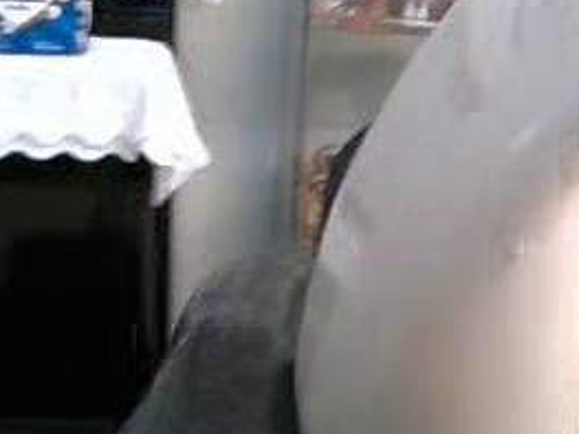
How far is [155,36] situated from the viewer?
1280 mm

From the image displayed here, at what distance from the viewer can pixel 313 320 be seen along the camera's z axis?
0.209 feet

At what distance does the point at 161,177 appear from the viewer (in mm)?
1035

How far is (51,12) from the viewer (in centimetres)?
107.9

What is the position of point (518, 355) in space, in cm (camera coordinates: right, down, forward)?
(1.5, 0.9, 5.6)

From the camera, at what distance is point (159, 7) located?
1.279m

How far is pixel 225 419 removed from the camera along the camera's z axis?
0.062 m

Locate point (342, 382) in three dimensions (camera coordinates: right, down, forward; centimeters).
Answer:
(0.4, 1.1, 6.0)

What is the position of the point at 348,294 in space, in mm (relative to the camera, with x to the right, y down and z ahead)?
(4, 5, 61)

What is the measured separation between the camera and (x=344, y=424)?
60 mm

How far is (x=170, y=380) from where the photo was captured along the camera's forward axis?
69mm

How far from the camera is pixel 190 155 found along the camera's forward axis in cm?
104.7
